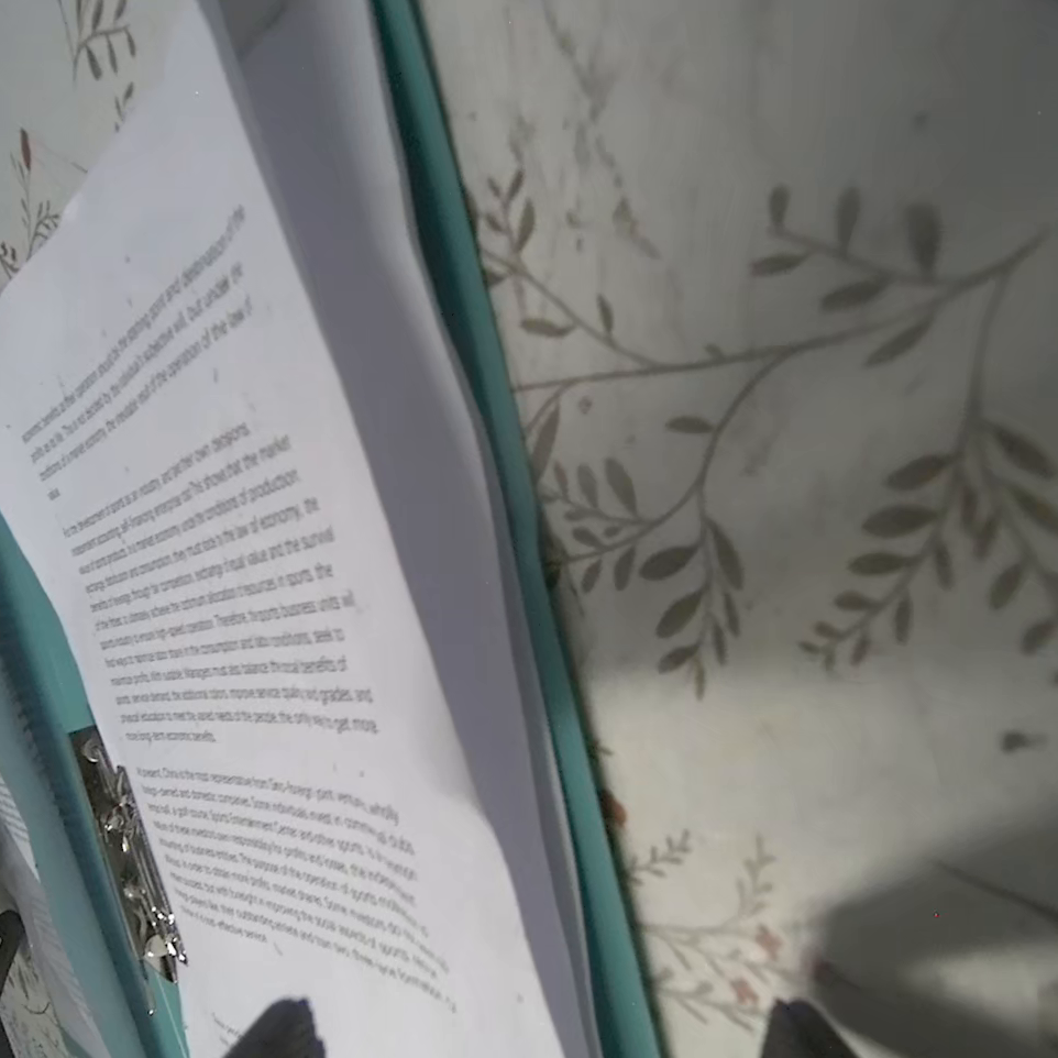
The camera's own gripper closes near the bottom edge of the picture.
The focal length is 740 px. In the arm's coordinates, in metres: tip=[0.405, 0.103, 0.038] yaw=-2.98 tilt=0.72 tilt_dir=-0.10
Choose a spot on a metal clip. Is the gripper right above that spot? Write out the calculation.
Metal clip: pixel (121, 835)
Where the gripper would land: (649, 925)
Offset right in the picture ≈ -0.206 m
Offset up in the picture ≈ -0.066 m (measured in the arm's xy plane; from this camera angle, the point appears above the landing spot)
Picture right, in the arm's axes = (cos(yaw), sin(yaw)) = (cos(-2.98), sin(-2.98)) = (-0.987, -0.161)
Picture up, in the arm's axes = (-sin(yaw), cos(yaw)) = (0.161, -0.987)
Move = offset right × picture right + offset up × picture up = -0.206 × (-0.987, -0.161) + (-0.066) × (0.161, -0.987) = (0.193, 0.098) m
Target = tip + move = (0.405, 0.103) + (0.193, 0.098) = (0.598, 0.201) m
Length of the move = √(0.193² + 0.098²) = 0.216 m
Lined up (within 0.02 m)? 0.216 ≥ 0.02, so no
